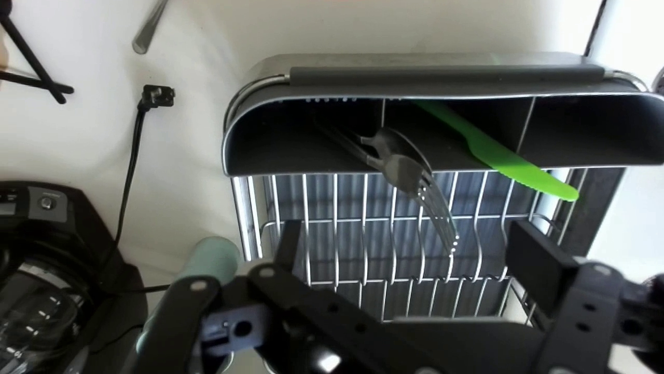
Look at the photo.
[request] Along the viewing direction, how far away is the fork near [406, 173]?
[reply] Maybe 231 millimeters.
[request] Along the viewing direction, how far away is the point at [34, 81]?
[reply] Maybe 360 millimeters.
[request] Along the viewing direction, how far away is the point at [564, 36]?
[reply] Maybe 363 millimeters.
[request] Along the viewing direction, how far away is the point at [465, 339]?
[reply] Maybe 89 millimeters.
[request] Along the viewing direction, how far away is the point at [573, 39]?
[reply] Maybe 365 millimeters.
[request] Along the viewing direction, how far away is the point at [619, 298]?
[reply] Maybe 98 millimeters.
